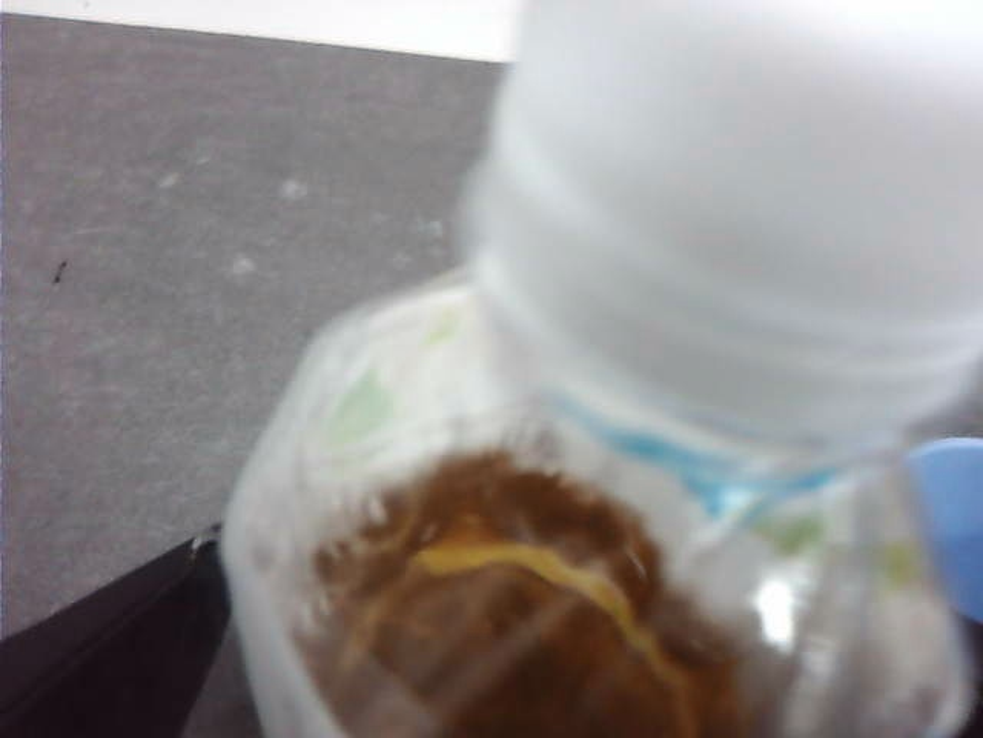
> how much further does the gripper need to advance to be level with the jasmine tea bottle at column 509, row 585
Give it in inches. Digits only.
1.9
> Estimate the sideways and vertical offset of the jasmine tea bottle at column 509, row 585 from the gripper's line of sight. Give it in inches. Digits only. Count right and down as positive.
[0.0, 1.9]
